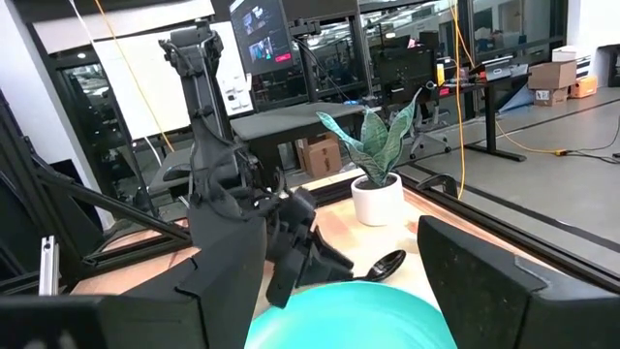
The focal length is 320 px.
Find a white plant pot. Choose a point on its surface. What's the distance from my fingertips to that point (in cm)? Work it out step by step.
Where the fingertips would meet: pixel (348, 227), depth ~ 10.9 cm
White plant pot: pixel (380, 203), depth ~ 57.7 cm
Forward = object depth - fingertip depth = 57.7 - 10.9 = 46.8 cm
Right of the fingertips ~ 10.4 cm
Down from the fingertips ~ 3.4 cm
Distance = sqrt(forward**2 + right**2 + down**2) = sqrt(46.8**2 + 10.4**2 + 3.4**2) = 48.1 cm
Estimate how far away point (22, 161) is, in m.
0.546
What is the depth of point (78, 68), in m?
2.942
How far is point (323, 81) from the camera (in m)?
3.478
